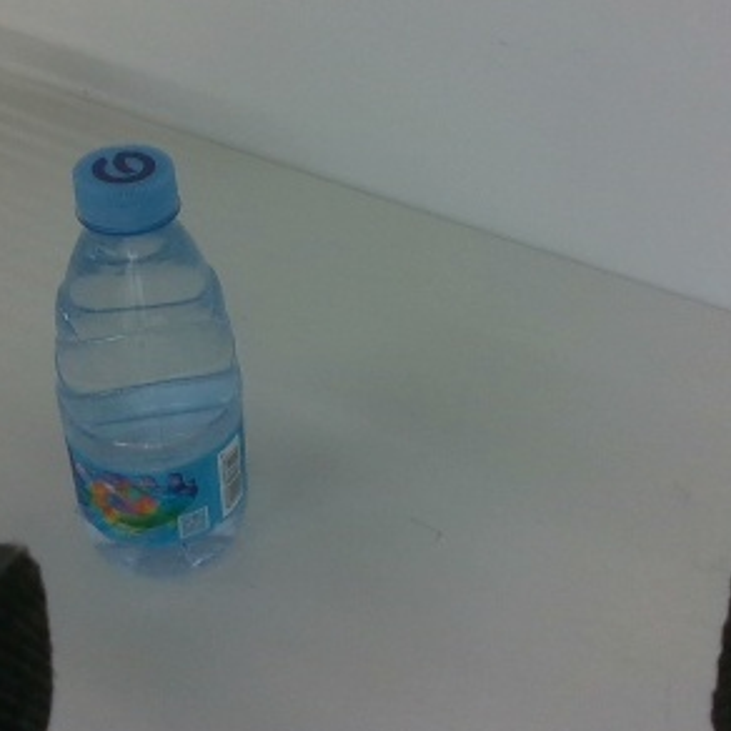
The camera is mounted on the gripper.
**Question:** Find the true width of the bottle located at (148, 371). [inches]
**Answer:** Around 2.3 in across.

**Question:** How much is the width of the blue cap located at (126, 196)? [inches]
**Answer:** Somewhere near 1.2 in.

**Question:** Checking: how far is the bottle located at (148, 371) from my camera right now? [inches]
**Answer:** It's 14.5 in away.

